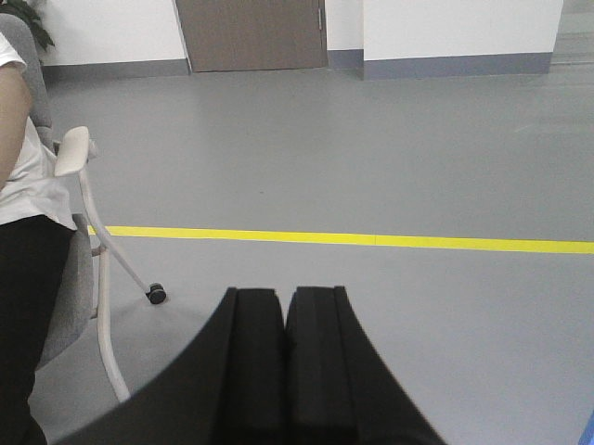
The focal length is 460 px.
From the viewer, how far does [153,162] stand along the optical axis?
6.799ft

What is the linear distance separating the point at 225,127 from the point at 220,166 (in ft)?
1.29

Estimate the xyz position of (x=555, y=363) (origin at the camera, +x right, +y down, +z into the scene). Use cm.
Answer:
(60.0, 36.9, 104.4)

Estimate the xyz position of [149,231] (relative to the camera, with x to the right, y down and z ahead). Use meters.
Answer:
(-0.492, 0.111, 1.636)

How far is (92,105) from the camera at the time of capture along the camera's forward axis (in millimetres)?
2755

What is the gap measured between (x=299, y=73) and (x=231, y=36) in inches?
19.07

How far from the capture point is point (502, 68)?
2.48 meters

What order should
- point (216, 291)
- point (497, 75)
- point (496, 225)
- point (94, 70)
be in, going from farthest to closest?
point (94, 70) → point (497, 75) → point (496, 225) → point (216, 291)

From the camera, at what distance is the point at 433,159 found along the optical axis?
1.84m

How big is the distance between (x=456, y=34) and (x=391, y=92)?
1.448 ft

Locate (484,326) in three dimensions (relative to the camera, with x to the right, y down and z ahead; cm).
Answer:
(48.5, 31.4, 114.7)

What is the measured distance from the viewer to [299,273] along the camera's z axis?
1377 millimetres

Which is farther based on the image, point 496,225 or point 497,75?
point 497,75

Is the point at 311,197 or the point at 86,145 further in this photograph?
the point at 311,197

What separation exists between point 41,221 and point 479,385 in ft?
3.10

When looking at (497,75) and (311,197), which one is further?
(497,75)

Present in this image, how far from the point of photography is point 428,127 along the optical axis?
81.77 inches

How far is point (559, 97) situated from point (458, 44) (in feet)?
1.87

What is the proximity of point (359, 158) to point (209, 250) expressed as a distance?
76.8 centimetres

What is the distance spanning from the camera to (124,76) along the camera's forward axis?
3151 mm

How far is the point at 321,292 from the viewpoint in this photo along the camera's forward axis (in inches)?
4.65

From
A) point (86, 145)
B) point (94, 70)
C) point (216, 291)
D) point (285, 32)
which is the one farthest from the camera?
point (94, 70)

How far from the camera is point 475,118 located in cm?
210.1
